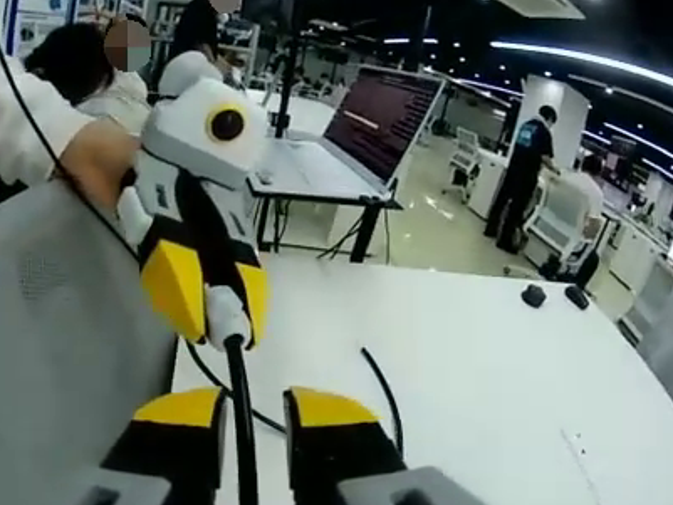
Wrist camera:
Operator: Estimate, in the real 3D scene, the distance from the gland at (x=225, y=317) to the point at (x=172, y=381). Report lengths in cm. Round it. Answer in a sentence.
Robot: Measured point to point, the gland at (x=225, y=317) and the point at (x=172, y=381) are 30 centimetres apart.
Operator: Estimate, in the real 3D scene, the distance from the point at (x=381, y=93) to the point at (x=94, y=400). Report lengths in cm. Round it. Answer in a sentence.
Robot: Measured point to point, the point at (x=381, y=93) and the point at (x=94, y=400) are 74 centimetres apart.
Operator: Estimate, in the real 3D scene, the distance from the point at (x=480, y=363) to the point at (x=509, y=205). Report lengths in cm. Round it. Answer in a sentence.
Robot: Measured point to point, the point at (x=480, y=363) and the point at (x=509, y=205) are 311 centimetres apart.
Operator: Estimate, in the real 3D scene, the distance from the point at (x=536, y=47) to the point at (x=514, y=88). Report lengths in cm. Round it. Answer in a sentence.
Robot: Measured point to point, the point at (x=536, y=47) and the point at (x=514, y=88) are 130 centimetres apart.
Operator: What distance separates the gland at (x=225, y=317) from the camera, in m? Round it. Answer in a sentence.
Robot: From the lens, the gland at (x=225, y=317) is about 0.15 metres away.
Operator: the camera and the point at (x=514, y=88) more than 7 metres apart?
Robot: No
